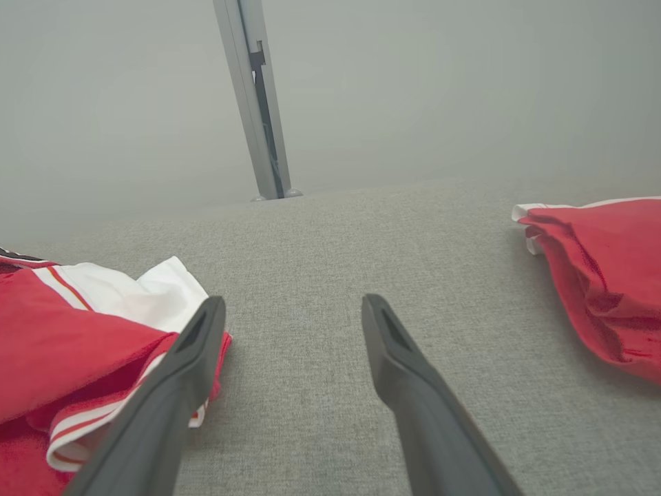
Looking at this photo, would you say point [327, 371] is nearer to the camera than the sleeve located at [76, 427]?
No.
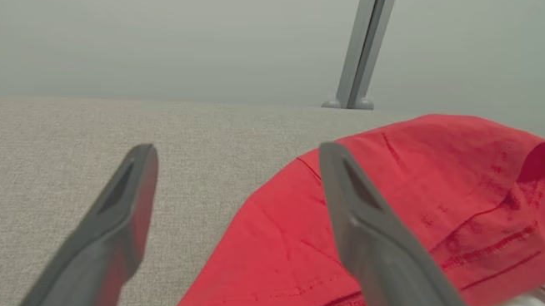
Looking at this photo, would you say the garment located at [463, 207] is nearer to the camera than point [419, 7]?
Yes.
